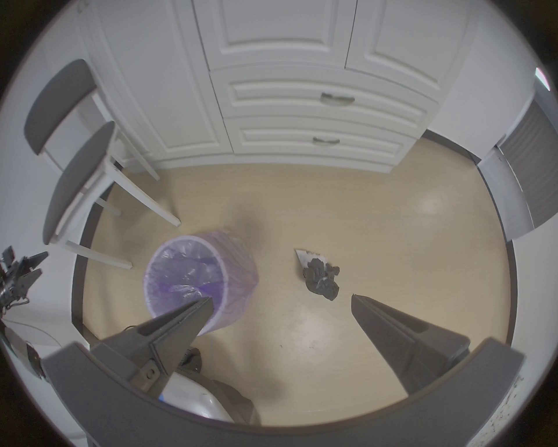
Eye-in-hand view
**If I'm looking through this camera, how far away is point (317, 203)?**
62.4 centimeters

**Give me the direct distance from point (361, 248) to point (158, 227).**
89.9 centimeters

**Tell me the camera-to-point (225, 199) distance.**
64.4 centimeters

